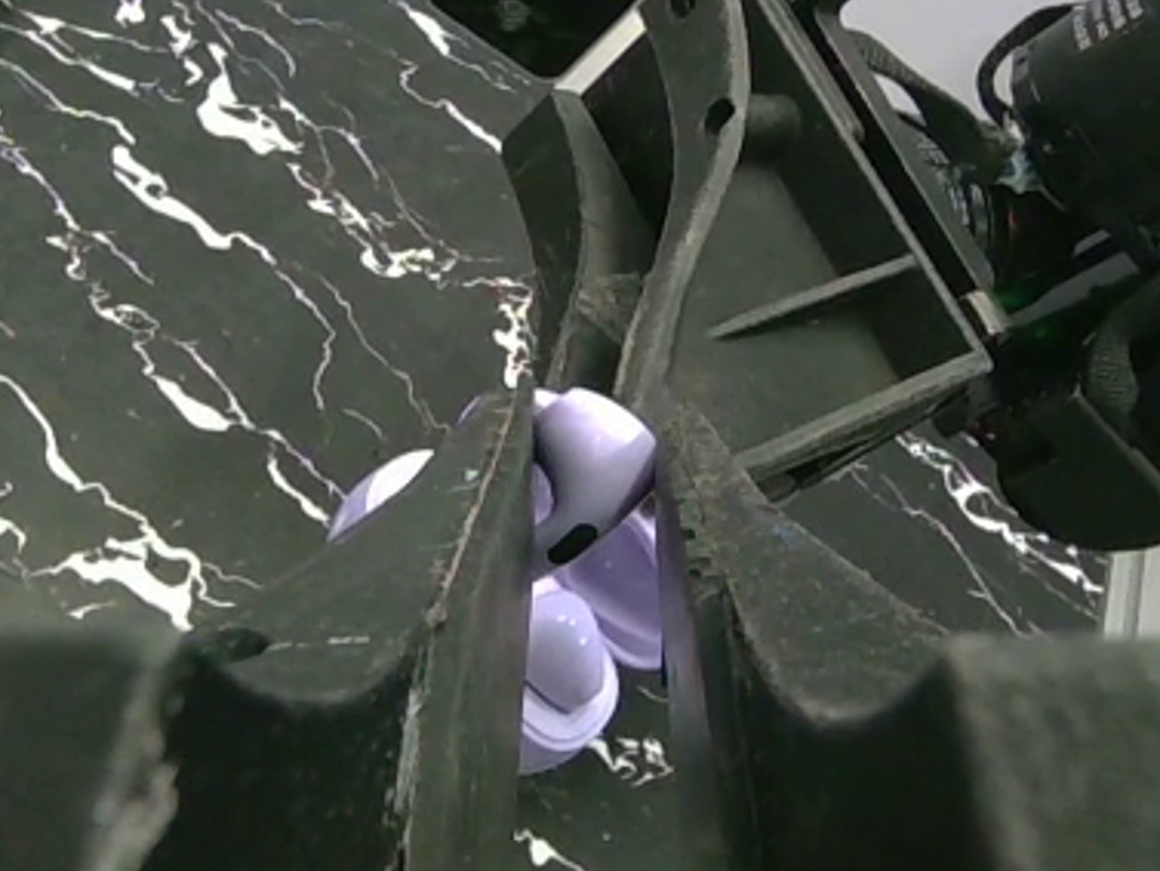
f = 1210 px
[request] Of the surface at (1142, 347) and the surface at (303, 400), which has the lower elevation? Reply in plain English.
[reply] The one that's lower is the surface at (303, 400).
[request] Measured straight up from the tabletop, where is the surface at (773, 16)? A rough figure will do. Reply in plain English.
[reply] The surface at (773, 16) is 9 inches above the tabletop.
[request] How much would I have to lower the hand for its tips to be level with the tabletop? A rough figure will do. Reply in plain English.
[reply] To bring its tips level with the tabletop, the hand must descend 8 inches.
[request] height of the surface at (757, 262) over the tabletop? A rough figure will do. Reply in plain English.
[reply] Measured up from the tabletop, the surface at (757, 262) is at 8 inches.
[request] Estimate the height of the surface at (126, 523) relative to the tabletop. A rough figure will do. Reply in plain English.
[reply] Measured up from the tabletop, the surface at (126, 523) is at 0 inches.
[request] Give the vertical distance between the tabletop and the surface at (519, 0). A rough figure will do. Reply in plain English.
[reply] The surface at (519, 0) is 7 inches above the tabletop.
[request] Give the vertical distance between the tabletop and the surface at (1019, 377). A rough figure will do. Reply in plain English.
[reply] Relative to the tabletop, the height of the surface at (1019, 377) is 6 inches.
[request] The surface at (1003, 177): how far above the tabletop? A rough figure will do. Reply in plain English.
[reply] Relative to the tabletop, the height of the surface at (1003, 177) is 8 inches.
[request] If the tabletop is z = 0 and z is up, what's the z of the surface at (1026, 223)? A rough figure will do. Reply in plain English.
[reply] Measured up from the tabletop, the surface at (1026, 223) is at 8 inches.
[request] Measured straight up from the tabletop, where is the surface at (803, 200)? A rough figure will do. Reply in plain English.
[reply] Measured up from the tabletop, the surface at (803, 200) is at 8 inches.
